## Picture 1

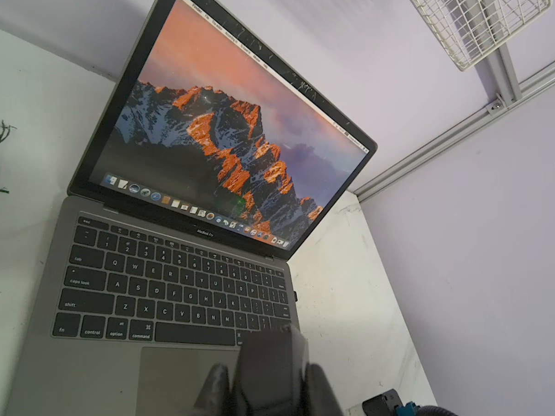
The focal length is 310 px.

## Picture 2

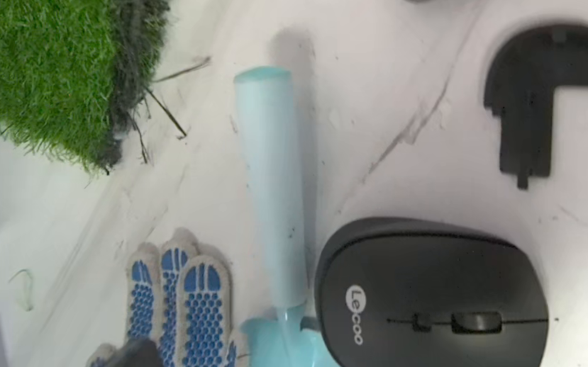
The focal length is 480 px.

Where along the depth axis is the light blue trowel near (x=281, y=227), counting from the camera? 22.6 centimetres
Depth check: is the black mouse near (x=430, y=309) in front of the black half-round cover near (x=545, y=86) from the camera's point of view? no
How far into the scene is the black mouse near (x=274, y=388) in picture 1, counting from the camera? 7.6 centimetres
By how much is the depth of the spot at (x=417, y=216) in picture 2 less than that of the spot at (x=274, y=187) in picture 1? 18.2 centimetres
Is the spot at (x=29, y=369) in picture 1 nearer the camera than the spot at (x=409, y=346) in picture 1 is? yes
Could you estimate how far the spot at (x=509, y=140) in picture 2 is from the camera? 17.0 centimetres
